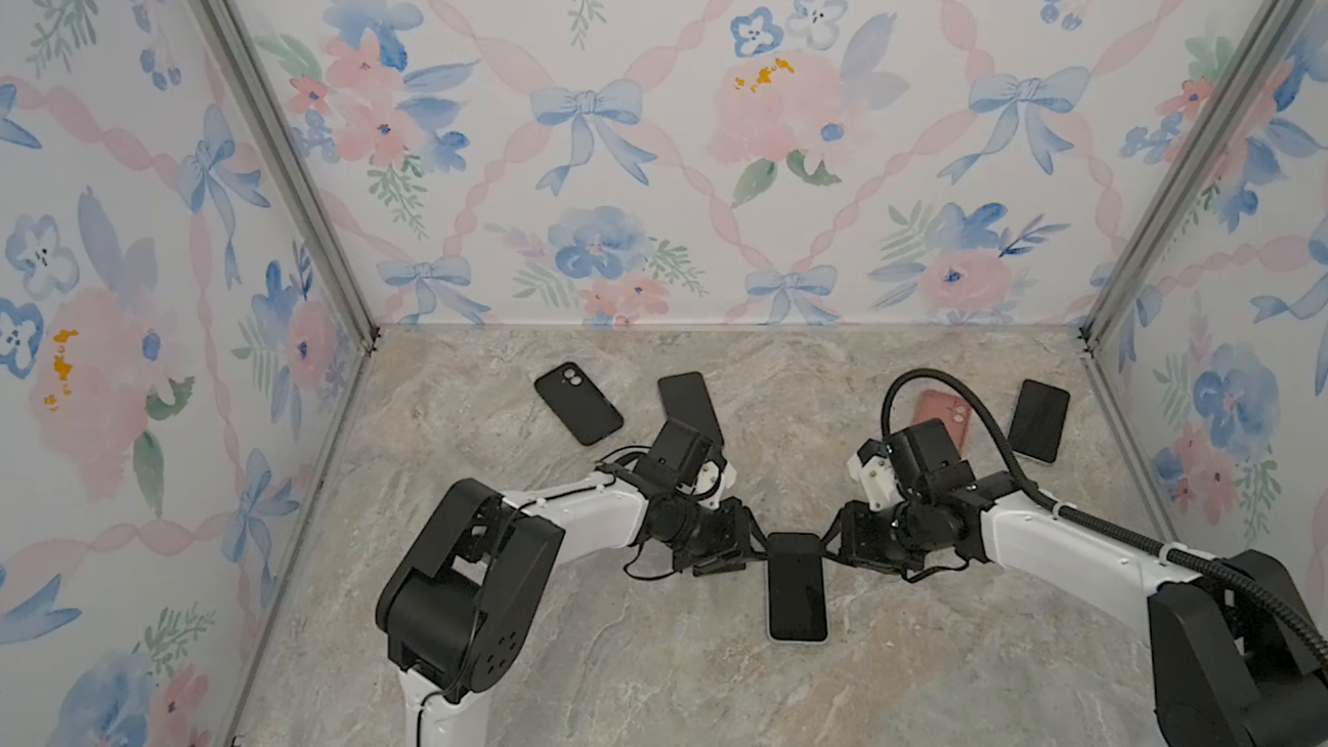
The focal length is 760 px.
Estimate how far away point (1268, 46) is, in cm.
87.9
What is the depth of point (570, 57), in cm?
93.4
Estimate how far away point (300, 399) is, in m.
1.087
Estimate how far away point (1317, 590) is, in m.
0.828
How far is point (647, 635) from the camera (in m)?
0.919
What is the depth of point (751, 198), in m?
1.088
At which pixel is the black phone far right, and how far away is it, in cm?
(1035, 425), 111.5 cm
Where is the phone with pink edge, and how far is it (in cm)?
(677, 392), 115.6 cm
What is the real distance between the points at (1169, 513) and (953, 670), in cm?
44.5
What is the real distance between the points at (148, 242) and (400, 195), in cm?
36.2
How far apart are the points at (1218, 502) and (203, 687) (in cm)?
125.7
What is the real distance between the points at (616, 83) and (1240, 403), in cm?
87.7
